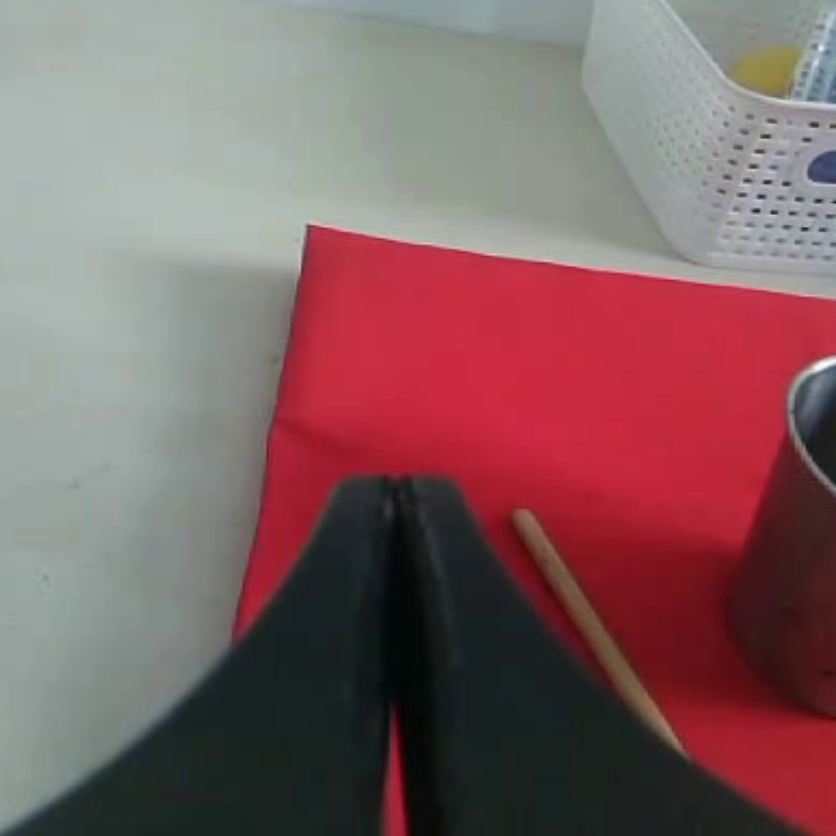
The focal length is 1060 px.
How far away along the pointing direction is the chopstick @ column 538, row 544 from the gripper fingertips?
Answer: 18.0 cm
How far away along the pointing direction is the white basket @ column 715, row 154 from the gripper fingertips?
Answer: 34.6 cm
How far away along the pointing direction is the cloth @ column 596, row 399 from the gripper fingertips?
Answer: 24.6 cm
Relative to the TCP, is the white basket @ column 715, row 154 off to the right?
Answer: yes
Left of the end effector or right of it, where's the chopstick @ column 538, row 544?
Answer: right
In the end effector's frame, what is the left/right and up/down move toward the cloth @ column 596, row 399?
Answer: right 7.3 cm, then down 10.9 cm
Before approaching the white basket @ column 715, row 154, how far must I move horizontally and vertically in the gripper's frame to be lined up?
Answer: right 13.7 cm, then down 4.3 cm
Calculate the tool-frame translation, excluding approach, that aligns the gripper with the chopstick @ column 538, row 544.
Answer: right 4.4 cm, then down 12.5 cm
